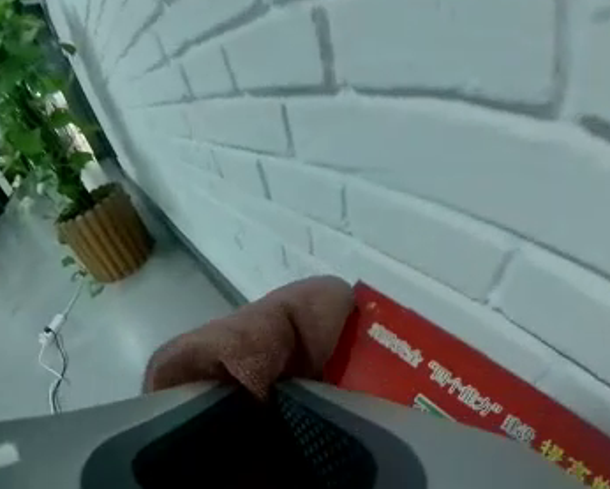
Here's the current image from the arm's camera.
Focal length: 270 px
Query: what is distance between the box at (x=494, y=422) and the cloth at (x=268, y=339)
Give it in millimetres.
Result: 97 millimetres
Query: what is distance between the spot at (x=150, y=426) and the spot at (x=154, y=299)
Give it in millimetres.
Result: 1076 millimetres
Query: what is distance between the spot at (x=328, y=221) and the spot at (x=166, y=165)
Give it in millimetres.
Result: 567 millimetres
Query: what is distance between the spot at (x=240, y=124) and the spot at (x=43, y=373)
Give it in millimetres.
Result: 1274 millimetres
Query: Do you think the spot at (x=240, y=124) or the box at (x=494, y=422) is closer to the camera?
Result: the box at (x=494, y=422)
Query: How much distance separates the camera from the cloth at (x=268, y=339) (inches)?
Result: 4.0 inches
